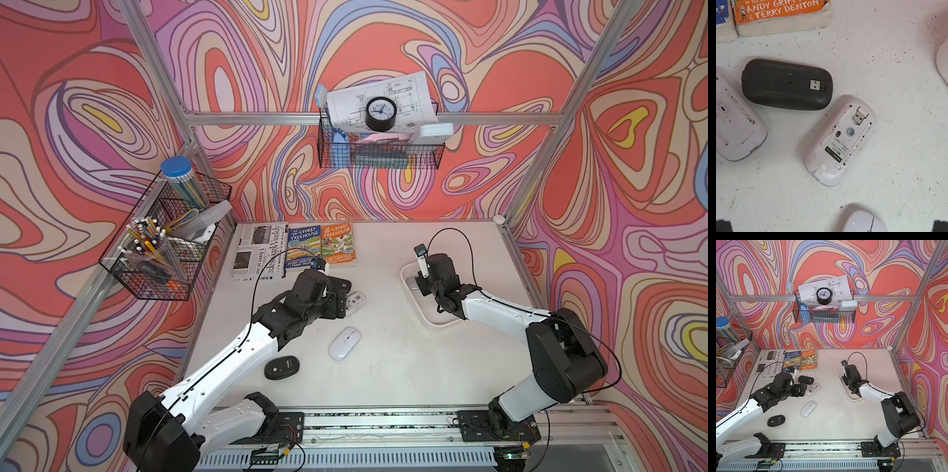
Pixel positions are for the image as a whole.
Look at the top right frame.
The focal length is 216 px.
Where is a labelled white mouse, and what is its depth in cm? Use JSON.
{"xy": [838, 140], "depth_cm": 26.1}
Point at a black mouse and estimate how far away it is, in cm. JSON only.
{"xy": [786, 85], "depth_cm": 26.7}
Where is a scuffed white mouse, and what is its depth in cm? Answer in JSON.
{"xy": [723, 112], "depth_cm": 24.2}
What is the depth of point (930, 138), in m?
0.316
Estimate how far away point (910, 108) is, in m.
0.324
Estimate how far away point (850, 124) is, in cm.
27.1
